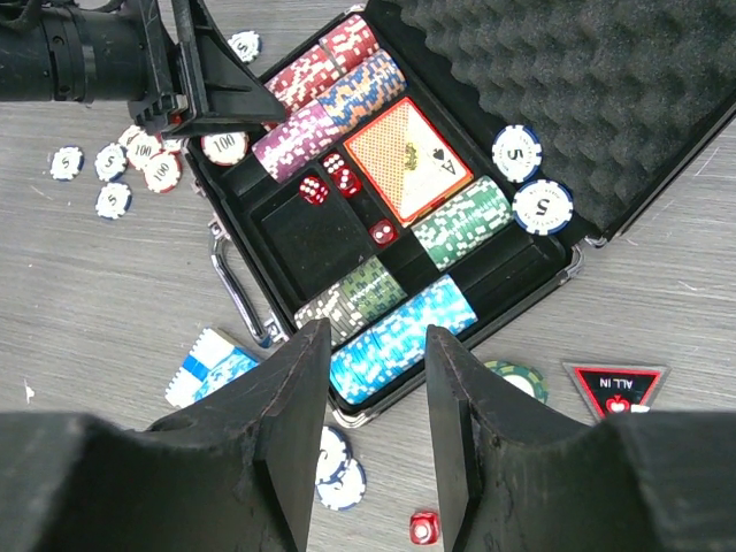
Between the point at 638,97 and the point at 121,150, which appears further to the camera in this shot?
the point at 121,150

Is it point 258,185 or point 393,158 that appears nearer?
point 393,158

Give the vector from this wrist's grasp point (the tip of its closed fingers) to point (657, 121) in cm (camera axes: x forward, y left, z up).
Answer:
(8.8, -14.0, 9.3)

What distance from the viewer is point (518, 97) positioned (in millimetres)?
335

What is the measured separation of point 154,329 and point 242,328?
0.088 m

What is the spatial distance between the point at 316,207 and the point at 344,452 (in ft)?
0.653

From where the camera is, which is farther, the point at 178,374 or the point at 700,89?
the point at 178,374

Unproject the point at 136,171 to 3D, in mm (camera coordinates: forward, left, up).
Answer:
(501, 231, 104)

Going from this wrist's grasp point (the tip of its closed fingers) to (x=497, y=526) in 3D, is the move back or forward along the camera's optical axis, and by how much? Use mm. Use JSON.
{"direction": "back", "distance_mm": 88}

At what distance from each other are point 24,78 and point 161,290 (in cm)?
20.6

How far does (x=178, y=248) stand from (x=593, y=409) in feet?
1.225

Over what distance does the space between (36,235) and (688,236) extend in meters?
0.597

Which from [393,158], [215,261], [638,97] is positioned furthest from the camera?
[215,261]

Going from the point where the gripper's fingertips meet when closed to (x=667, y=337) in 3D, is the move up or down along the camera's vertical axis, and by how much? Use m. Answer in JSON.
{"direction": "down", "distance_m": 0.025}

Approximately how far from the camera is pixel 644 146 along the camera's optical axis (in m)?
0.254

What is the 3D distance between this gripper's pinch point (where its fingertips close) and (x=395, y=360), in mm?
197

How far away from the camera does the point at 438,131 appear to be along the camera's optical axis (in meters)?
0.389

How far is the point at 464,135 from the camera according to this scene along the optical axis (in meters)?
0.369

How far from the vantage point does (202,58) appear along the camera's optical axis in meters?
0.357

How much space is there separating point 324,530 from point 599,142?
328mm

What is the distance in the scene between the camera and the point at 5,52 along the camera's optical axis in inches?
11.43

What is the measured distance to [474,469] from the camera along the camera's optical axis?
6.6 centimetres

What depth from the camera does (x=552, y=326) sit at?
359mm

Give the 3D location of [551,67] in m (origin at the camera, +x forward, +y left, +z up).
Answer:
(0.288, -0.108, 0.123)

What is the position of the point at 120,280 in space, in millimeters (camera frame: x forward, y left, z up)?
(476, 234, -4)

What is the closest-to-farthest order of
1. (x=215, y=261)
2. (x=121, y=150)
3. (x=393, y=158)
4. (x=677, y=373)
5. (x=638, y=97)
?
(x=638, y=97), (x=677, y=373), (x=393, y=158), (x=215, y=261), (x=121, y=150)

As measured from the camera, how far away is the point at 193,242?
1.520ft
